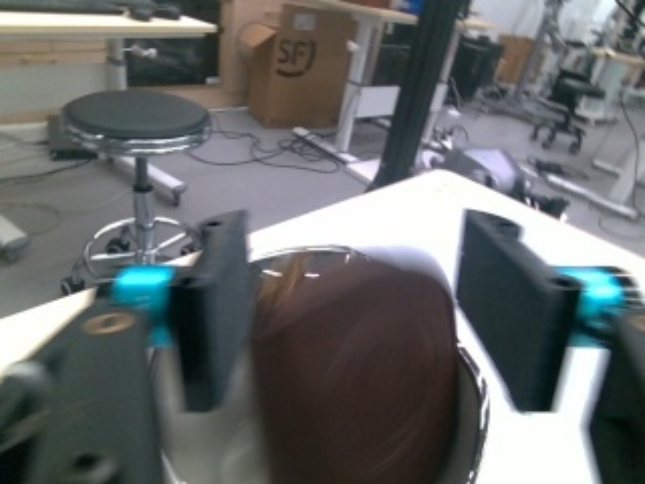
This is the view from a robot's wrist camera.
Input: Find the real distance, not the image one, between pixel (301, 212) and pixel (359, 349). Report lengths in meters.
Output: 1.574
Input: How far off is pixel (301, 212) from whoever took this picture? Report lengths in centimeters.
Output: 170.9
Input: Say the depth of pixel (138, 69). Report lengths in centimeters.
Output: 218.8
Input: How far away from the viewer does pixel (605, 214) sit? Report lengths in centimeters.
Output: 234.5
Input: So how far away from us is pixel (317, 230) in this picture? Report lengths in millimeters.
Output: 460
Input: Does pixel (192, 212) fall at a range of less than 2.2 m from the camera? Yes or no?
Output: Yes.
